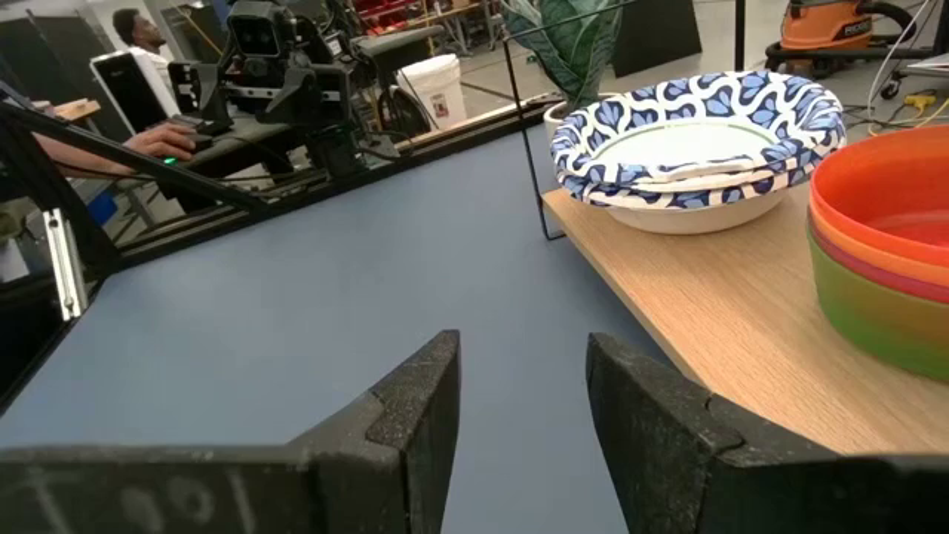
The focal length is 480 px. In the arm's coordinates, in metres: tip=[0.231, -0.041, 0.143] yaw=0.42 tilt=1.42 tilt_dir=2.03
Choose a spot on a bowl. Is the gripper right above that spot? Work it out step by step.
Bowl: pixel (749, 119)
Spot straight below the gripper: below the picture
Gap right in the picture ~ 0.176 m
Gap up in the picture ~ 0.266 m
Picture right, in the arm's axes = (cos(yaw), sin(yaw)) = (cos(0.42), sin(0.42)) = (0.913, 0.408)
Picture up, in the arm's axes = (-sin(yaw), cos(yaw)) = (-0.408, 0.913)
Move = gap right * picture right + gap up * picture up = 0.176 * (0.913, 0.408) + 0.266 * (-0.408, 0.913) = (0.052, 0.315) m
Target = tip + move = (0.231, -0.041) + (0.052, 0.315) = (0.283, 0.274) m
Distance to move = sqrt(0.052**2 + 0.315**2) = 0.319 m
Lined up (within 0.02 m)? 0.319 >= 0.02, so no
